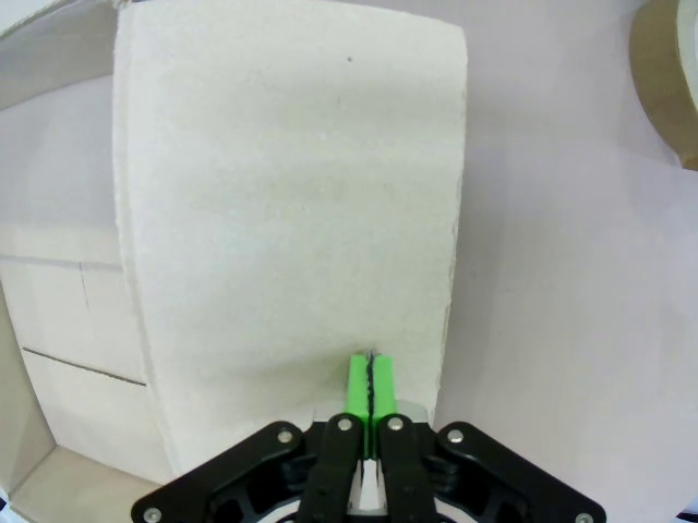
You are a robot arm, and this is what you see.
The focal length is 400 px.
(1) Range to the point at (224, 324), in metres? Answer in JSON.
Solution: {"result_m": 0.122}
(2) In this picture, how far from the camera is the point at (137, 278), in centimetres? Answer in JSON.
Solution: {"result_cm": 11.6}
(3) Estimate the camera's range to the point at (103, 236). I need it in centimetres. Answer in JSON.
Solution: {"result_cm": 22.1}
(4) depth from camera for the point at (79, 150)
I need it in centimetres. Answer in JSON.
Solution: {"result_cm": 20.4}
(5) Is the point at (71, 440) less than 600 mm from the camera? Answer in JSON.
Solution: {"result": true}
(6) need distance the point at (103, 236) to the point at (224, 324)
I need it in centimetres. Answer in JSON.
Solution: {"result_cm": 16.2}
